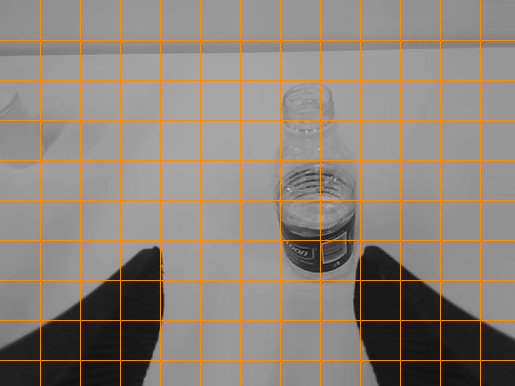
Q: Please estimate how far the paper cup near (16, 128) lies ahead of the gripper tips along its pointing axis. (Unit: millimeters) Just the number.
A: 342
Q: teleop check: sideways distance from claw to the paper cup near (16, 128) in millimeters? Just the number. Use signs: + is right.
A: -265
